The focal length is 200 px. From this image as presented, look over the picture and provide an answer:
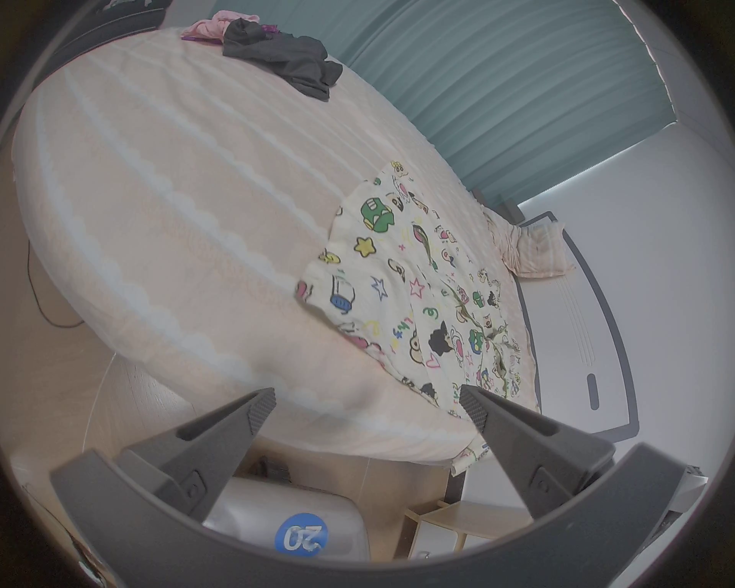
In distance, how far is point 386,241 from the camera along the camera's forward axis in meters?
0.250

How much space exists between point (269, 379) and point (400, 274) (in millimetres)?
172

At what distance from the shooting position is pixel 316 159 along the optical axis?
239 millimetres

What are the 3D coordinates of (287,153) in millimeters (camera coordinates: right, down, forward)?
(-100, -179, 208)

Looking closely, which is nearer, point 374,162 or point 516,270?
point 374,162

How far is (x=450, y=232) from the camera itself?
0.478 metres

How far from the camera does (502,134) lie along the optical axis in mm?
1010

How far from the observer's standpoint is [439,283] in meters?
0.328

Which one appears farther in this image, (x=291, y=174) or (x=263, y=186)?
(x=291, y=174)

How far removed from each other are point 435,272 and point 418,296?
10.5cm

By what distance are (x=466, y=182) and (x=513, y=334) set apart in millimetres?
1375

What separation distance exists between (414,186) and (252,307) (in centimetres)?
43.0

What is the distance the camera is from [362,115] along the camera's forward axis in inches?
16.87

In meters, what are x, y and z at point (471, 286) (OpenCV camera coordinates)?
(0.245, -0.019, 0.428)

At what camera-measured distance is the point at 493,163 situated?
1.219 metres

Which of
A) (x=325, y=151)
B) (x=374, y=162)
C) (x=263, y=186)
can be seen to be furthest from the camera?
(x=374, y=162)

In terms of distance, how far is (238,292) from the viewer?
129 mm

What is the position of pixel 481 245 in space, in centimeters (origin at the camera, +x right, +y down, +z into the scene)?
(44.6, -19.1, 69.3)

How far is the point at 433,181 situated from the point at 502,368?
23.09 inches

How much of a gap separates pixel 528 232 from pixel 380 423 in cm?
145.5

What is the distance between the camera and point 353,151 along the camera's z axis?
0.314 metres

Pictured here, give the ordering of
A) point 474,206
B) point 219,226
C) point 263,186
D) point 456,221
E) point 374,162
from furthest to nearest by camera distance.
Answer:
point 474,206
point 456,221
point 374,162
point 263,186
point 219,226

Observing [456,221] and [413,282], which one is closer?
[413,282]
